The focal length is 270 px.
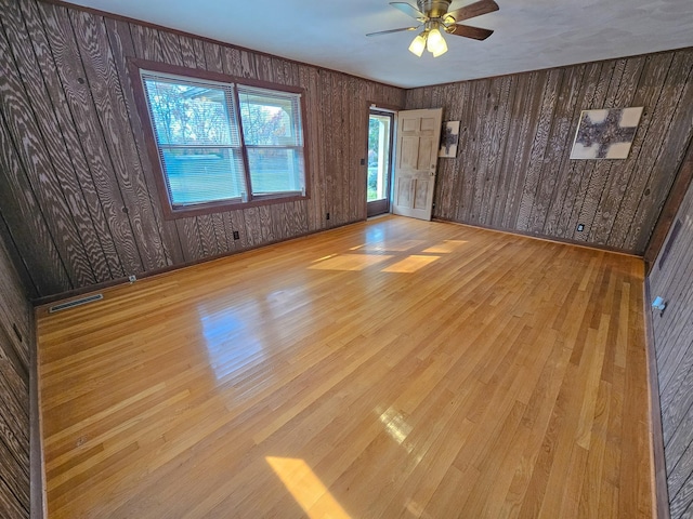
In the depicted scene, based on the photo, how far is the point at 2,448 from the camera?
3.36 ft

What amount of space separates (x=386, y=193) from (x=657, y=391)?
5.09 metres

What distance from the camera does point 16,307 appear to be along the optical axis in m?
2.01

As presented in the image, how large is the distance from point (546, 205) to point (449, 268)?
2332 millimetres

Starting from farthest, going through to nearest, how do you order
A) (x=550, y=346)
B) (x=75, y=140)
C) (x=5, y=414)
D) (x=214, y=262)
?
1. (x=214, y=262)
2. (x=75, y=140)
3. (x=550, y=346)
4. (x=5, y=414)

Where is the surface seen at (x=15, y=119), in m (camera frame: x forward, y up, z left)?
(2.22, 1.14, 2.69)

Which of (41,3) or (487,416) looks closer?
(487,416)

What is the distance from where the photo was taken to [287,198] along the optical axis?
4141mm

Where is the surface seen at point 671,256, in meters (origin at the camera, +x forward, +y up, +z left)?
(2.50, 0.02, -2.98)

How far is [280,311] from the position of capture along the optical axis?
2.50 m

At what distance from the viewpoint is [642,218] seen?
3.66 m

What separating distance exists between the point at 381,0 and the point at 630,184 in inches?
156

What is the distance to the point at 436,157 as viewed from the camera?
5.16 metres

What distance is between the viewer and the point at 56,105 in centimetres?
236

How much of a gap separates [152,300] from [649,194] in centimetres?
606

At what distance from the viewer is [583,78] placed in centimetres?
369

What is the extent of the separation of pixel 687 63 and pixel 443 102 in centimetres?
291

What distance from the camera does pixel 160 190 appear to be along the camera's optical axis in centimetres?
303

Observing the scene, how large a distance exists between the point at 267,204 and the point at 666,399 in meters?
4.11

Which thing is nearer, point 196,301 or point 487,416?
point 487,416

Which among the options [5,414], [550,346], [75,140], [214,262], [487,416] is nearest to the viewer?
[5,414]

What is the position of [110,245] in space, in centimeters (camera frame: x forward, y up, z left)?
(284, 14, 245)

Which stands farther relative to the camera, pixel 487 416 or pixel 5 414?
pixel 487 416
